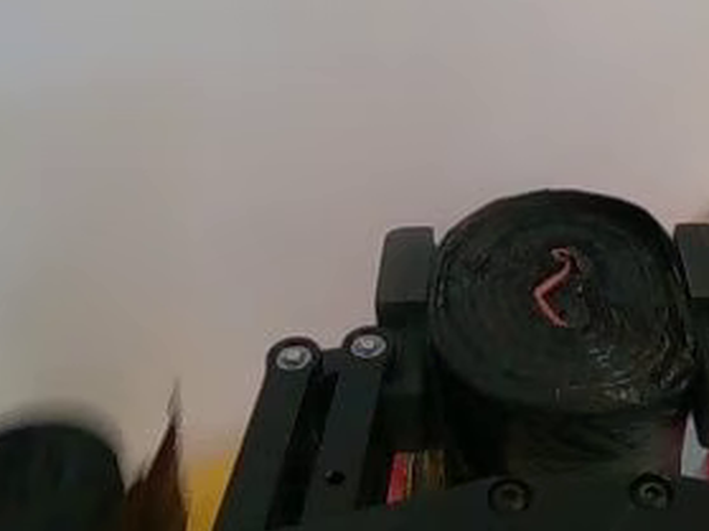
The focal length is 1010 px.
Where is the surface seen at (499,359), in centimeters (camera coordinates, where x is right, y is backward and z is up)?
(2.2, -15.0, -1.4)

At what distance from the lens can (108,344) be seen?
0.361 meters

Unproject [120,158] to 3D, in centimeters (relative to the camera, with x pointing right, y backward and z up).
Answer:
(-7.1, -32.8, 3.4)

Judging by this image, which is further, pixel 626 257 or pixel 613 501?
pixel 626 257

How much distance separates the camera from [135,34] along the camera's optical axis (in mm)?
309

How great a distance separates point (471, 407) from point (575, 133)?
271mm

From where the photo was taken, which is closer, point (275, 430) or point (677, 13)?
point (275, 430)

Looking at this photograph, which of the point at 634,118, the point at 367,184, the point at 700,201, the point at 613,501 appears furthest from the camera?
the point at 700,201

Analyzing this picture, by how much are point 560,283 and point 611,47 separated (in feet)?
0.838

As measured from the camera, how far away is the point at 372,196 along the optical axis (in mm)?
375

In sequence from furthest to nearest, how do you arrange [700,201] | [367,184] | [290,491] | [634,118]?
[700,201] → [634,118] → [367,184] → [290,491]

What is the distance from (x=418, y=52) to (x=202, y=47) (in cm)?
7.6

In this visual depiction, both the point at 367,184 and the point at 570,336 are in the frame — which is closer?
the point at 570,336

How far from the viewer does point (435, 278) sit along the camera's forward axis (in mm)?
161

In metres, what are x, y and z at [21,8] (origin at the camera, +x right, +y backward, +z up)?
(-0.091, -0.292, 0.072)

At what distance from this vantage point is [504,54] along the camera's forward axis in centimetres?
36.7

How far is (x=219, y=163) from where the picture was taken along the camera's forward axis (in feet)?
1.123

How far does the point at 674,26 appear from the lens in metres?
0.395

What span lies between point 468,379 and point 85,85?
0.200 m

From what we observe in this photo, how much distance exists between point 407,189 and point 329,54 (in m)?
0.066

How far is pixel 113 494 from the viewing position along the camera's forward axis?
0.849 feet

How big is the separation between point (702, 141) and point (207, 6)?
0.238 metres

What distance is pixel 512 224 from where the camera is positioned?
165mm
